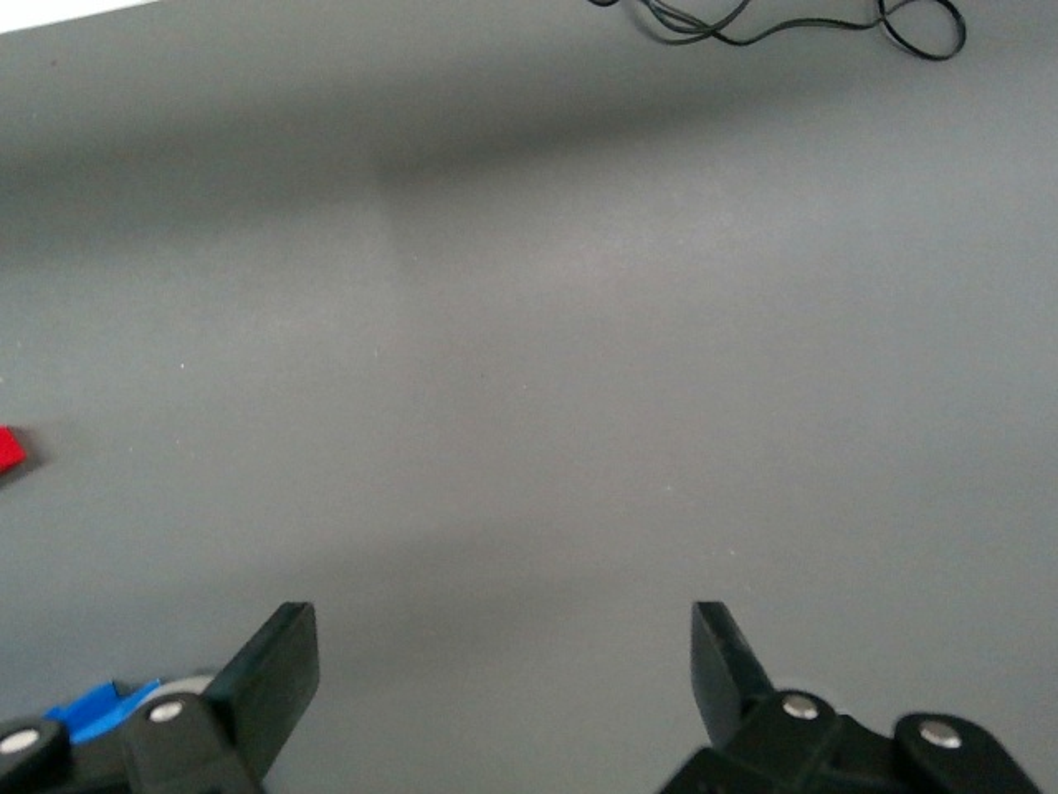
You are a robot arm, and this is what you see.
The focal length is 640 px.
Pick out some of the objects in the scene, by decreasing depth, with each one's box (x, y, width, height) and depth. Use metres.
1. red block: [0, 427, 26, 46]; 0.578 m
2. black cable: [638, 0, 329, 61]; 0.553 m

